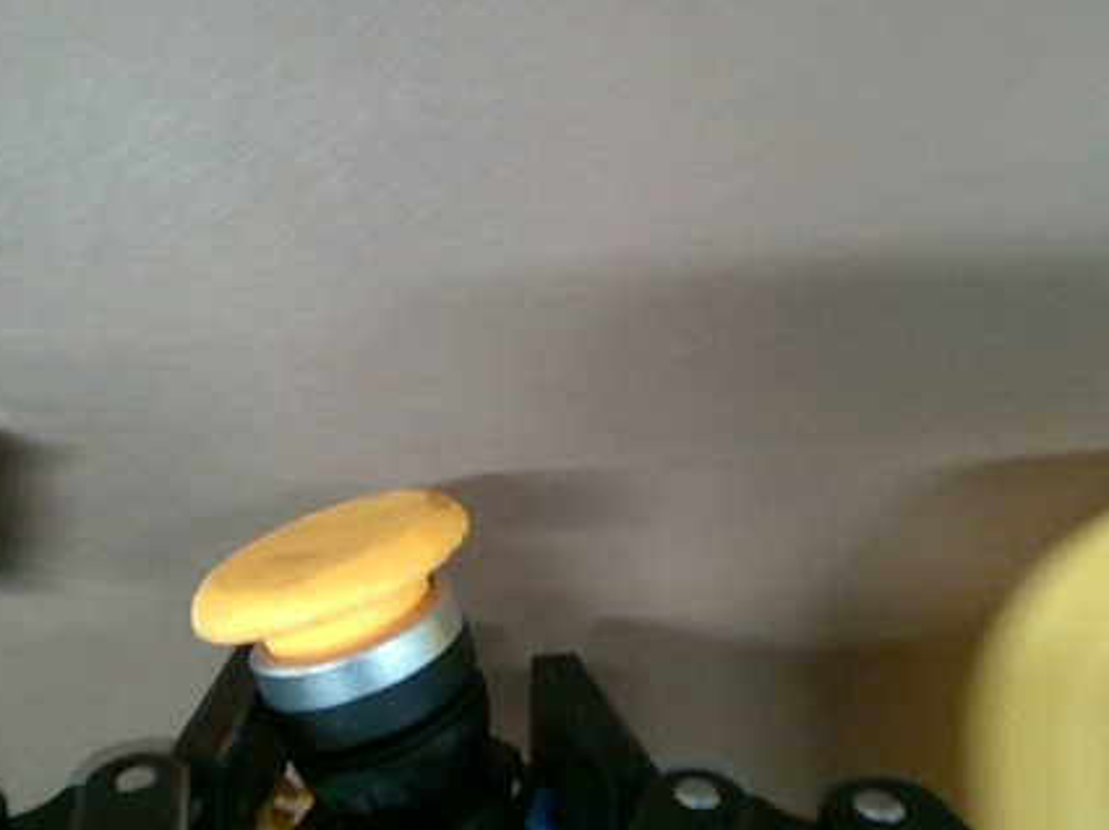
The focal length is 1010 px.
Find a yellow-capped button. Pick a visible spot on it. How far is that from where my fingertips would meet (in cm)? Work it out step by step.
Where the fingertips would meet: pixel (422, 700), depth ≈ 16.4 cm
Yellow-capped button: pixel (322, 588), depth ≈ 13.2 cm
Forward = object depth - fingertip depth = 13.2 - 16.4 = -3.2 cm
Right of the fingertips ≈ -1.1 cm
Down from the fingertips ≈ -2.6 cm
Distance = √(forward² + right² + down²) = √((-3.2)² + (-1.1)² + (-2.6)²) = 4.3 cm
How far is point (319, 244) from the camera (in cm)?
17.2
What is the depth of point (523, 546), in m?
0.173
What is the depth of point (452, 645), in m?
0.139
